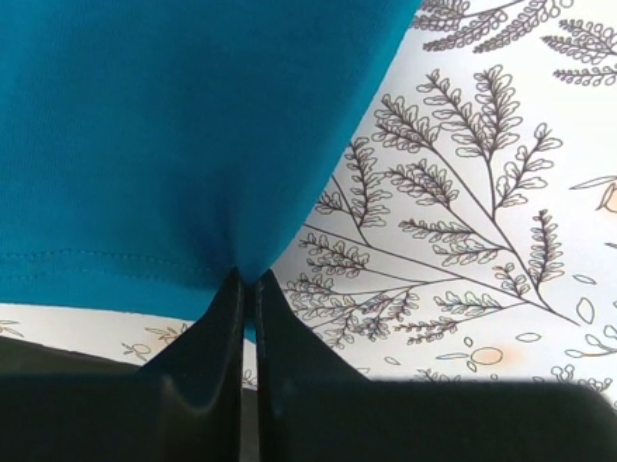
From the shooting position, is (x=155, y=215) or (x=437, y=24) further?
(x=155, y=215)

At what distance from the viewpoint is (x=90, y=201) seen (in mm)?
128

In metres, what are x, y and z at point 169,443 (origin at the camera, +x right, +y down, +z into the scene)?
(-0.010, 0.015, 0.040)

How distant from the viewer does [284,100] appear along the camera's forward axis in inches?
4.38

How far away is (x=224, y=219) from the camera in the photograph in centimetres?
13.3

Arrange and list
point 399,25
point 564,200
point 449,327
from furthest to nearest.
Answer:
point 449,327 → point 564,200 → point 399,25

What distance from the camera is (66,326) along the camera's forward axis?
17.3 centimetres

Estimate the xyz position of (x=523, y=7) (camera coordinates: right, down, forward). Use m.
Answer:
(0.038, -0.040, 0.099)

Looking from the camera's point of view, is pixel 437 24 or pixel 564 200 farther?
pixel 564 200

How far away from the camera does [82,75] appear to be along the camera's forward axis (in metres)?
0.107

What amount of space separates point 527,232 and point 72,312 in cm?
13.2

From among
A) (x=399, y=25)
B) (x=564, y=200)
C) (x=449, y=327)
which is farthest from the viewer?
(x=449, y=327)

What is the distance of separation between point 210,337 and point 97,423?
2.56 inches

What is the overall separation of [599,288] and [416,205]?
56 millimetres

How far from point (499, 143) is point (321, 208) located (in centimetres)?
4.2

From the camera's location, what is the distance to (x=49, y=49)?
0.102 metres

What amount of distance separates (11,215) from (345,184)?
0.265 ft

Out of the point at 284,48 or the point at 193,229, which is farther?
the point at 193,229

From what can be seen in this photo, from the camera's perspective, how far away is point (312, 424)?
0.033m

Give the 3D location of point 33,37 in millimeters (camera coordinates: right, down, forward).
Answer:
(-53, -37, 100)

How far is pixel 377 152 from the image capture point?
122 millimetres

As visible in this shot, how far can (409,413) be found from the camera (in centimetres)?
3.4

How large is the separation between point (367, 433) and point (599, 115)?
104mm
